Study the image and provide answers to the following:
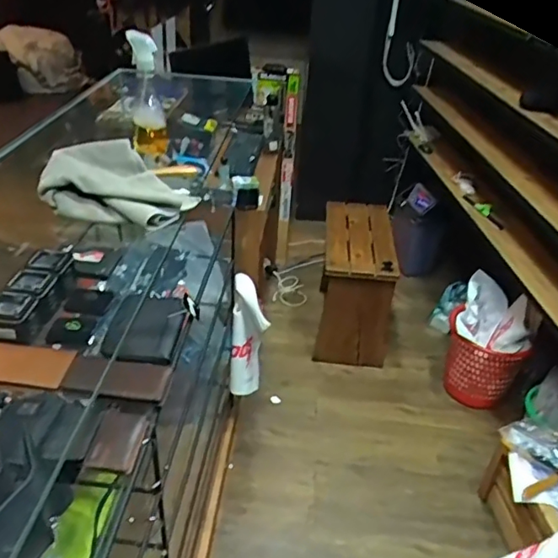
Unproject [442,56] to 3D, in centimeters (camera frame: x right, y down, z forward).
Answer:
(61.2, -82.9, 209.2)

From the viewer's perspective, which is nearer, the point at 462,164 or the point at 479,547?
the point at 479,547

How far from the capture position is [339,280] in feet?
6.754

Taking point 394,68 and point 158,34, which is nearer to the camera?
point 158,34

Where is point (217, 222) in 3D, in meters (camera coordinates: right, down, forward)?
(-0.194, -0.178, 1.778)

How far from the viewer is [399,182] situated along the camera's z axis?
2.693m

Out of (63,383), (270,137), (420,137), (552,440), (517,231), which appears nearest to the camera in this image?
(63,383)

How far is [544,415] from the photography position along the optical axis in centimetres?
168.9

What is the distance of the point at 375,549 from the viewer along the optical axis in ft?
5.458

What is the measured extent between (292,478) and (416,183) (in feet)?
4.606

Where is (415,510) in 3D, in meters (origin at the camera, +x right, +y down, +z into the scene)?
(0.428, 0.722, 1.751)

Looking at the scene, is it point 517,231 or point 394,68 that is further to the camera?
point 394,68

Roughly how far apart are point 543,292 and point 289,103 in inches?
49.04

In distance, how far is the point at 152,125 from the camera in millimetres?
1034

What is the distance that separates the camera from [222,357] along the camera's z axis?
5.993 feet

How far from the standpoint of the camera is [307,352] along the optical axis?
241.9 cm

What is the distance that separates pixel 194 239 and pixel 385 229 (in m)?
0.795

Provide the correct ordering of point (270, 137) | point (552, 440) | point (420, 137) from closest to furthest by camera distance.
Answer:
point (552, 440)
point (270, 137)
point (420, 137)

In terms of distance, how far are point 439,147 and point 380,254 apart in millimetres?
668

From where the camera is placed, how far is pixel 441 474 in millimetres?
1851

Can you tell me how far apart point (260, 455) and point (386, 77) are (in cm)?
186.8

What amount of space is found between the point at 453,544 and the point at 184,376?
949 mm

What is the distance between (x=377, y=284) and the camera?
2048 millimetres
